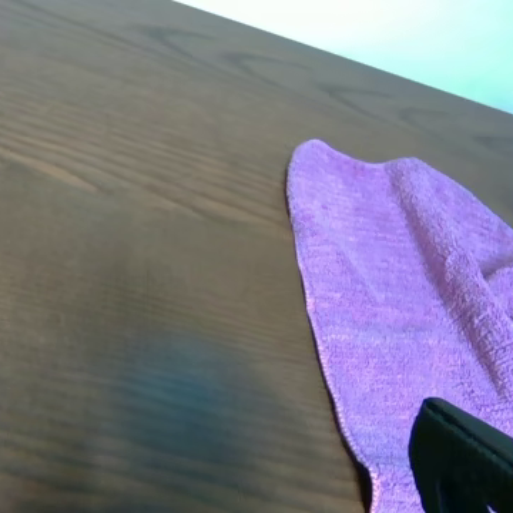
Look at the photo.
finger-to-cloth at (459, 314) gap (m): 0.298
